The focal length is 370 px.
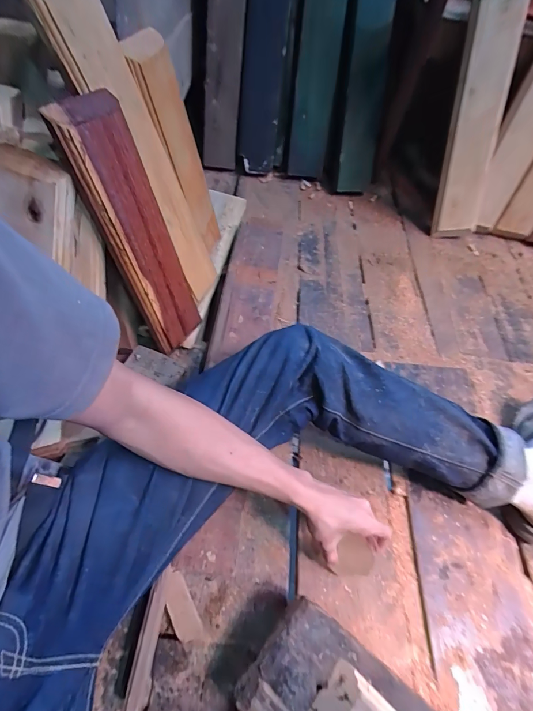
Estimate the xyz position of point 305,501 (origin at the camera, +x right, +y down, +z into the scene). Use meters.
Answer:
(0.047, 0.180, 0.454)

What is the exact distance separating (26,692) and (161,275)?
1.664ft

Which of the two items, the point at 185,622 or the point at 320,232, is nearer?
the point at 185,622

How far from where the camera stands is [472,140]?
0.864m

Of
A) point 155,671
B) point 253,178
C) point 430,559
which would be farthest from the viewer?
point 253,178

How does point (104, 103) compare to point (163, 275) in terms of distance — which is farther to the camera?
point (163, 275)

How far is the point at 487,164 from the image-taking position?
2.951 ft

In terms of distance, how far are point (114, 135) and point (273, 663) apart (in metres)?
0.677

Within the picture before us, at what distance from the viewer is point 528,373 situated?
788mm

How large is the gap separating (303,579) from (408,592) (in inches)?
6.12

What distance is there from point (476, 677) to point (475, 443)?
11.90 inches

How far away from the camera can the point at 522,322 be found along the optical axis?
2.854ft

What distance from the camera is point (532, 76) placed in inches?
31.50

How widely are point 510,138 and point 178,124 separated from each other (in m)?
0.741

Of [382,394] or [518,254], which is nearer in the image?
[382,394]

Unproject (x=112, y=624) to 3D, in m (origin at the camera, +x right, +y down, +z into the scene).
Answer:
(-0.157, 0.273, 0.368)

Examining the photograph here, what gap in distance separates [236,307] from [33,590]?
0.548 metres

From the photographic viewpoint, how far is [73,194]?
19.90 inches

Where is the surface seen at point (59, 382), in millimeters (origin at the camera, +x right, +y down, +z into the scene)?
(-155, 21, 273)

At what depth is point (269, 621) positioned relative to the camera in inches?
20.02

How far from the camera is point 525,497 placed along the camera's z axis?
54.8cm

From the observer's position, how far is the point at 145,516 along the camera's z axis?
407mm

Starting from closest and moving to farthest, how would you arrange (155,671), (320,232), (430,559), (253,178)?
(155,671) < (430,559) < (320,232) < (253,178)
